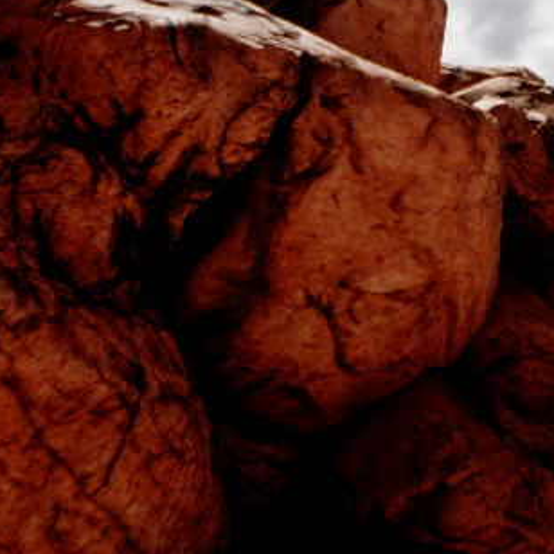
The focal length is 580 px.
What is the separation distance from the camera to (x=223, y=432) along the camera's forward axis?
15.6 metres

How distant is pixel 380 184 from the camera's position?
17.1 meters

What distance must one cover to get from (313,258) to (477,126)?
7625 mm

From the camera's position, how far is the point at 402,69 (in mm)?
29650

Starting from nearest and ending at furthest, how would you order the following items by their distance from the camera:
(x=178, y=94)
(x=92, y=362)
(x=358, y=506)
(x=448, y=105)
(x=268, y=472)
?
(x=92, y=362), (x=178, y=94), (x=358, y=506), (x=268, y=472), (x=448, y=105)

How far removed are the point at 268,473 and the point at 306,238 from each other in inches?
247

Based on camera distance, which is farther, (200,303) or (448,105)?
(448,105)

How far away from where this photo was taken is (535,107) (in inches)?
1093

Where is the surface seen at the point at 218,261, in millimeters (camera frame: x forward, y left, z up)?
(16136, 1593, 511)

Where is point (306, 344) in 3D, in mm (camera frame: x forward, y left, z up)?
(16901, -883, -1821)

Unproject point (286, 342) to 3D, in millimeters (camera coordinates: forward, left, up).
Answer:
(16819, -315, -1759)

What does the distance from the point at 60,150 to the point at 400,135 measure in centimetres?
996

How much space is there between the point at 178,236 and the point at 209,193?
4.41ft

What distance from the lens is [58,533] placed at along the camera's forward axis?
11.2 meters

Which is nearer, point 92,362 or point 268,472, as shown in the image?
point 92,362

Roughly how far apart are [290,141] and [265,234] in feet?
9.22

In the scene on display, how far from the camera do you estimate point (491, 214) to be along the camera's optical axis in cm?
1926

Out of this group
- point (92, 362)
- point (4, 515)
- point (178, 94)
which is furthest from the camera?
point (178, 94)

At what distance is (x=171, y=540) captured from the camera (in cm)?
1242

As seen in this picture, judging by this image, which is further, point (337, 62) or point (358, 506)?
point (337, 62)

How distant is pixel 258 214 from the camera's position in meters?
16.2

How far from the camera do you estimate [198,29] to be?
1484cm

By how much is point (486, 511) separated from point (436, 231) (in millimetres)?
7712
